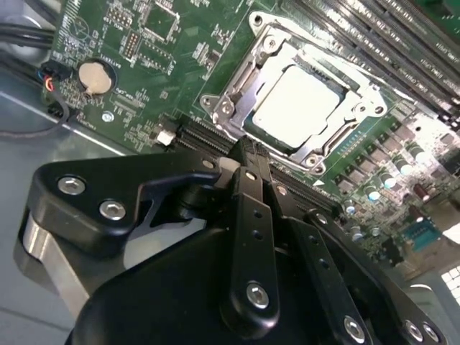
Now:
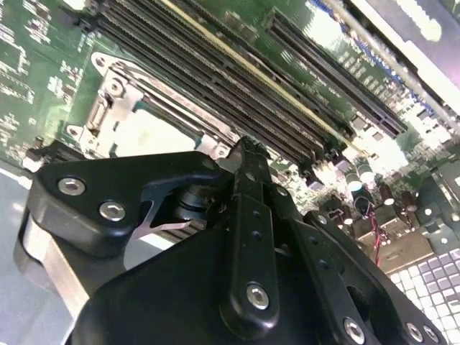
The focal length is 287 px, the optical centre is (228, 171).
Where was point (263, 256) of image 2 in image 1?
on the gripper
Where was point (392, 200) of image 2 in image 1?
out of view
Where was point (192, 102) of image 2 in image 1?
[341, 57]
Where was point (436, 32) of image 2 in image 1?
out of view
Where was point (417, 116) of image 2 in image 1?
out of view
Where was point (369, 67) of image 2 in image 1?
out of view
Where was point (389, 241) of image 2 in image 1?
out of view
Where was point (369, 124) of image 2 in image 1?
out of view
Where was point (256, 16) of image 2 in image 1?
out of view
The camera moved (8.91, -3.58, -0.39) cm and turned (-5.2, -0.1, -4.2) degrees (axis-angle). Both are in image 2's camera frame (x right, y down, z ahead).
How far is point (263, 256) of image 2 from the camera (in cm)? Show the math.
In image 1: it moves with the camera, so can't triangulate
Depth ≈ 7.5 cm
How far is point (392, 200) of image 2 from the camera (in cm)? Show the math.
In image 1: out of view, so can't triangulate
Depth ≈ 17.4 cm
